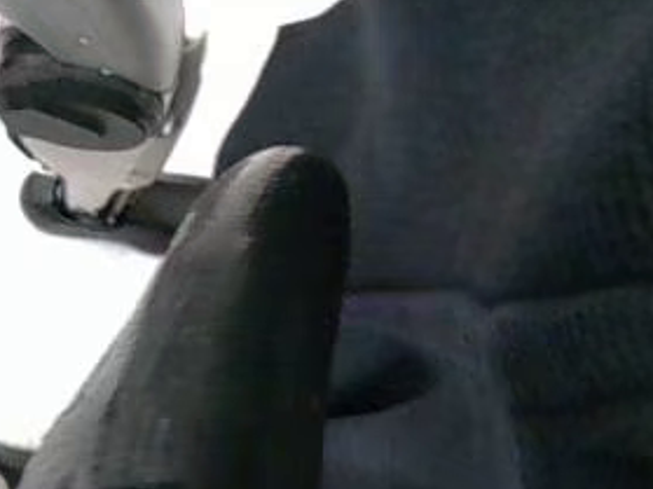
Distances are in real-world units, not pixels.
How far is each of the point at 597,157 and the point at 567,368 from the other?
0.02m

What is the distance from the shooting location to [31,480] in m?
0.06

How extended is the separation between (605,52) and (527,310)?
0.02 m

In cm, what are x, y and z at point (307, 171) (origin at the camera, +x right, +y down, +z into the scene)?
(-0.1, -0.6, 8.6)

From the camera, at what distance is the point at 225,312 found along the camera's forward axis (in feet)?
0.23

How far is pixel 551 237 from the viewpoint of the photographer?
0.07m

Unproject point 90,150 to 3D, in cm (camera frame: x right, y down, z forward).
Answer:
(-11.1, -4.4, 46.6)

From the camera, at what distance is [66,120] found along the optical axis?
1.429 feet

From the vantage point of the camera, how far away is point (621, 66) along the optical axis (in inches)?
2.43

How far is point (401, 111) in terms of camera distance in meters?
0.09

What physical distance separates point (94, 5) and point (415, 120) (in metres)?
0.30

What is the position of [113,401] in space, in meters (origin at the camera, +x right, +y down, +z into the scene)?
(-0.014, 0.010, 0.064)

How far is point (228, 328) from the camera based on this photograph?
0.221 feet

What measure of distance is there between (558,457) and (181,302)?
0.03 m

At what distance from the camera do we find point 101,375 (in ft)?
0.23

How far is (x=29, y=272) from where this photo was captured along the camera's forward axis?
0.76 meters
